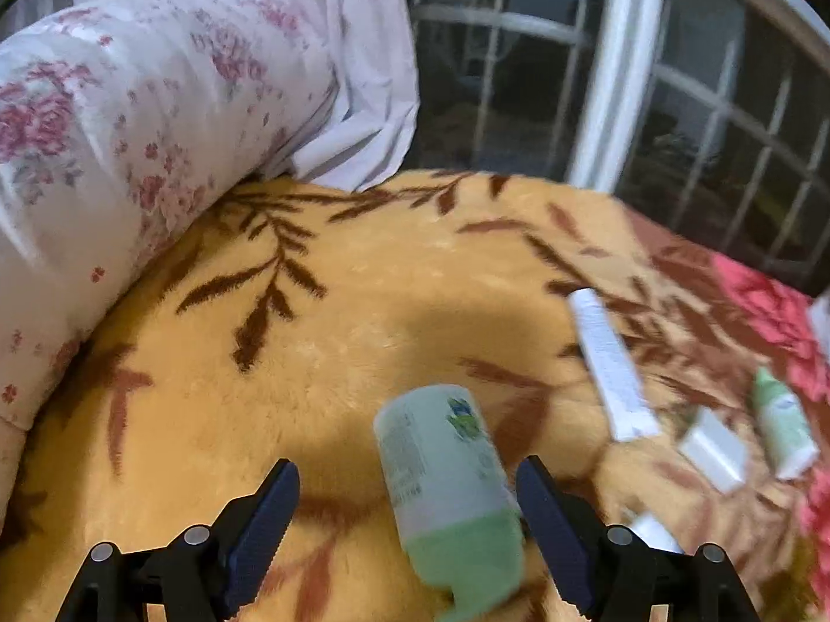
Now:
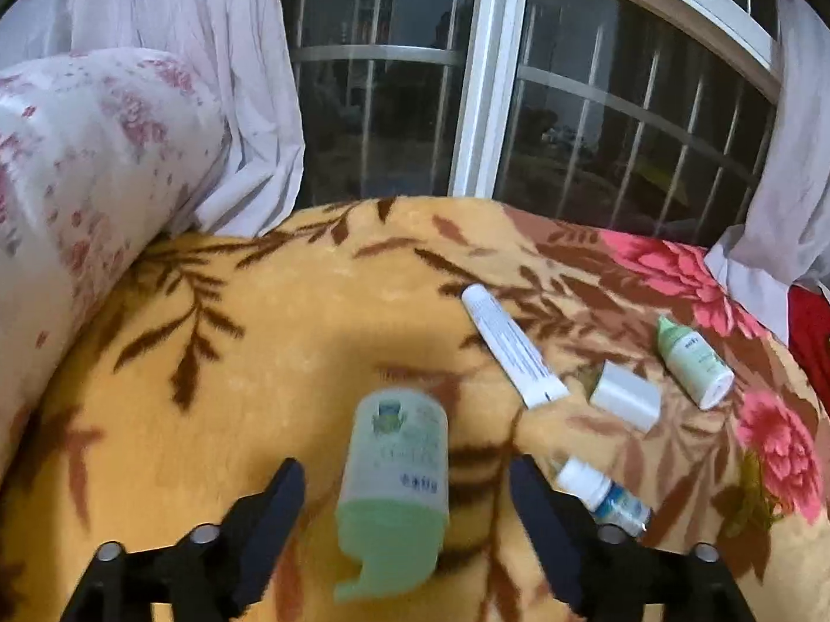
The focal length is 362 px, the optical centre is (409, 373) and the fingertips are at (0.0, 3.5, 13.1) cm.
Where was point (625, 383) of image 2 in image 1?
[713, 432]
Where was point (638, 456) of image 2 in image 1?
[708, 520]
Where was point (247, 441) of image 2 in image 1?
[306, 417]
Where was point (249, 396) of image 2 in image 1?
[317, 367]
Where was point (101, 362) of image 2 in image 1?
[164, 302]
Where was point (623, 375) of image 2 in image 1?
[713, 423]
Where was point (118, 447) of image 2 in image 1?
[165, 397]
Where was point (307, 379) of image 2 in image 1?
[384, 360]
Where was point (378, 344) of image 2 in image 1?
[470, 335]
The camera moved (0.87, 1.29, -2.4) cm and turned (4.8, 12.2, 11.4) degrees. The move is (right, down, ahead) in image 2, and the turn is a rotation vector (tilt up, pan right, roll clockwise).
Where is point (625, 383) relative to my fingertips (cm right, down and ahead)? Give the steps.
In image 1: (713, 432)
Lens distortion: large, but it mostly cancels out here
Corrected for the turn = (713, 432) rotated by (-4.8, -12.2, -11.4) degrees = (610, 406)
Disparity in y = 406 − 383 = 23 px
Pixels from centre = 406 − 373 = 33 px
Depth = (focal length × move down − pixels from centre × move ahead) / disparity = (362 × 1.29 − 33 × (-2.4)) / 23 = (466.98 − (-79.2)) / 23 = 546.18 / 23 = 23.7 cm
Right of the camera ≈ 16.2 cm
Down from the camera ≈ 0.7 cm
From the fingertips = (right, down, depth) − fingertips = (16.2, 0.7, 23.7) − (0.0, 3.5, 13.1) = (16.2, -2.8, 10.6) cm
Would the fingertips close on that exact spot? no
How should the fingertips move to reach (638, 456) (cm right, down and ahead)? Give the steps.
In image 1: (708, 520)
Lens distortion: too large to triangulate
Estimated depth ≈ 20.6 cm
Right of the camera ≈ 15.6 cm
Down from the camera ≈ 5.6 cm
From the fingertips = (right, down, depth) − fingertips = (15.6, 5.6, 20.6) − (0.0, 3.5, 13.1) = (15.6, 2.1, 7.5) cm
Would the fingertips close on that exact spot? no
